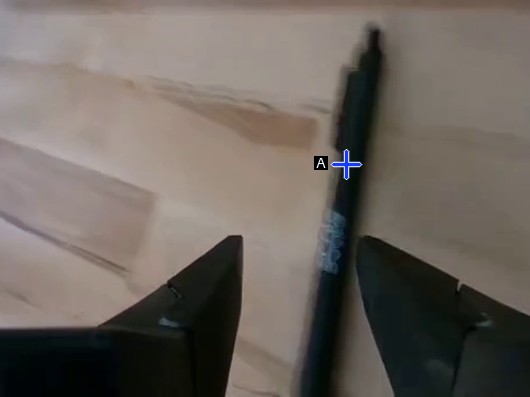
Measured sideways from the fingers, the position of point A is 1.4 cm to the right.
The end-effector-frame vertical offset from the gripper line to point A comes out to 2.1 cm up.
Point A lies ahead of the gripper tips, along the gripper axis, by 2.2 cm.
